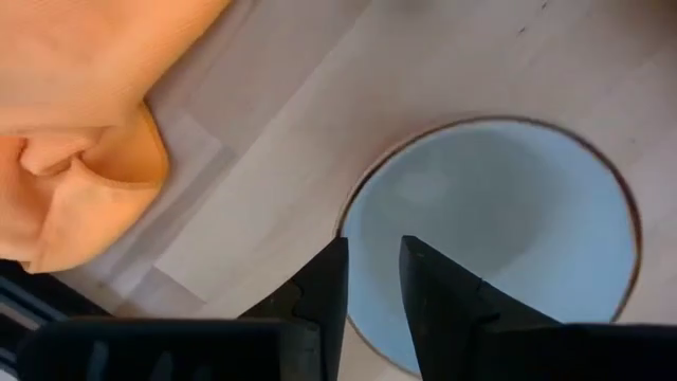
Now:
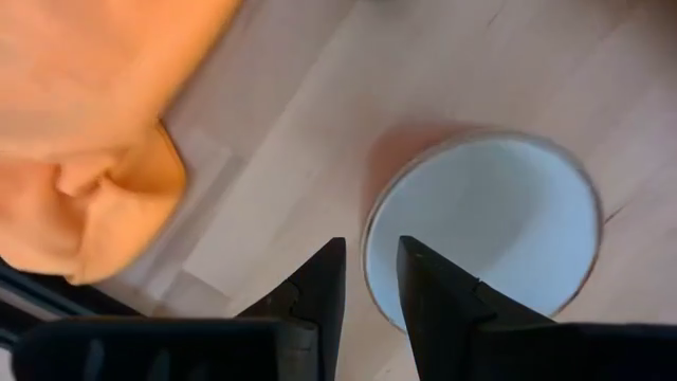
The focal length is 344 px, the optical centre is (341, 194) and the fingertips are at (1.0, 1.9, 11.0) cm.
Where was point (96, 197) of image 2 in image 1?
[65, 179]
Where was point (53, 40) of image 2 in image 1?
out of view
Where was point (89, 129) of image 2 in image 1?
[62, 102]
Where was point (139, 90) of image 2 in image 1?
[124, 64]
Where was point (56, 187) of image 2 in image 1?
[20, 164]
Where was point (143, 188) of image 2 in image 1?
[119, 175]
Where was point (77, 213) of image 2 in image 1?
[41, 195]
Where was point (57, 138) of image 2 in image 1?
[27, 109]
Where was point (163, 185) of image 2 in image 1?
[142, 173]
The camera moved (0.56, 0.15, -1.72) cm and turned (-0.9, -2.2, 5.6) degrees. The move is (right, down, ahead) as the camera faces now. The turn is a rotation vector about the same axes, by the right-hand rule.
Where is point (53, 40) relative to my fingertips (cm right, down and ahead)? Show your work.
Match in image 1: out of view, so can't triangulate
Depth ≈ 19.7 cm
Right of the camera ≈ -16.7 cm
Down from the camera ≈ -8.9 cm
From the fingertips = (right, down, depth) − fingertips = (-16.7, -8.9, 19.7) − (1.0, 1.9, 11.0) = (-17.7, -10.8, 8.7) cm
Between the fingers? no
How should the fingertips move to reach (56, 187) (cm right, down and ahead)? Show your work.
Match in image 1: (20, 164)
Lens distortion: small
Corrected for the turn = (20, 164) rotated by (0.9, 2.2, -5.6) degrees = (42, 189)
Shift in x = 42 − 56 = -14 px
Pixels from centre = 42 − 341 = -299 px
Depth = (focal length × move right − pixels from centre × move ahead) / shift = (344 × 0.56 − (-299) × (-1.72)) / (-14) = (192.64 − 514.28) / (-14) = -321.64 / (-14) = 23.0 cm
Right of the camera ≈ -19.4 cm
Down from the camera ≈ -0.4 cm
From the fingertips = (right, down, depth) − fingertips = (-19.4, -0.4, 23.0) − (1.0, 1.9, 11.0) = (-20.4, -2.3, 12.0) cm
Between the fingers? no
